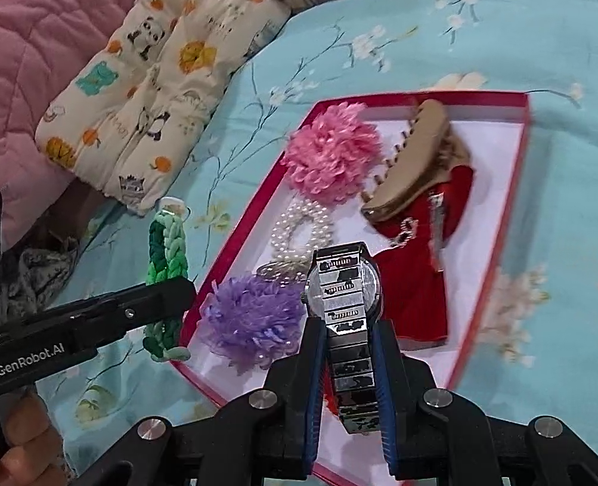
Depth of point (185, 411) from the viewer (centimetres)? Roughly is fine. ~26 cm
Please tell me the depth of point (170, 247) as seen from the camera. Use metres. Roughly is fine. ~0.19 m
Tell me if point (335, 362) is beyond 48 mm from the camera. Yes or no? yes
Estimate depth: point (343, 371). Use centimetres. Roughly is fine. ~12 cm
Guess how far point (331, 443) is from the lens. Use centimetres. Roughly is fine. ~20 cm
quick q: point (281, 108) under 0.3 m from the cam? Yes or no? no
